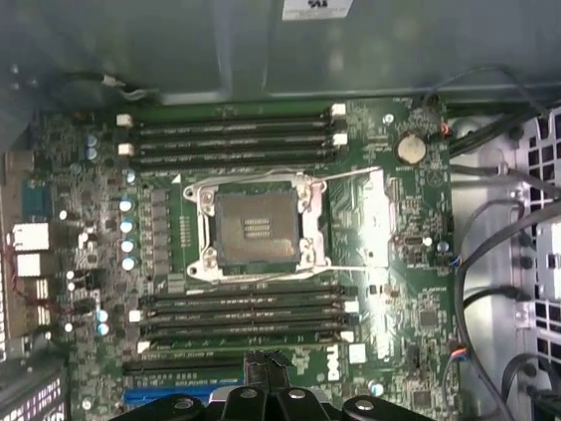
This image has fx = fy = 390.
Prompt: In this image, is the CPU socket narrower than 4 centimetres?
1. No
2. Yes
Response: 1

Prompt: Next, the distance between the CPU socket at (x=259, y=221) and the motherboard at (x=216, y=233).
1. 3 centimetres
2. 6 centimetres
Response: 1

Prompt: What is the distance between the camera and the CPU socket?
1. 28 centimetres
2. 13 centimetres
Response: 1

